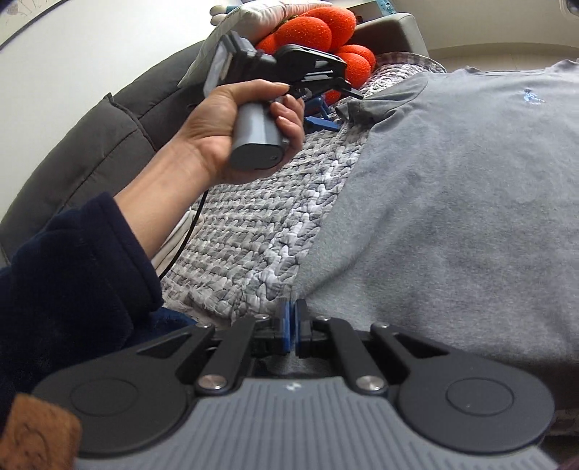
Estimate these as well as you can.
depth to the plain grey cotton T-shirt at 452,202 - 17 cm
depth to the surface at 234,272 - 28 cm
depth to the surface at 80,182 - 54 cm
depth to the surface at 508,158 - 17 cm
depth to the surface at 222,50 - 22 cm
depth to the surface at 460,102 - 24 cm
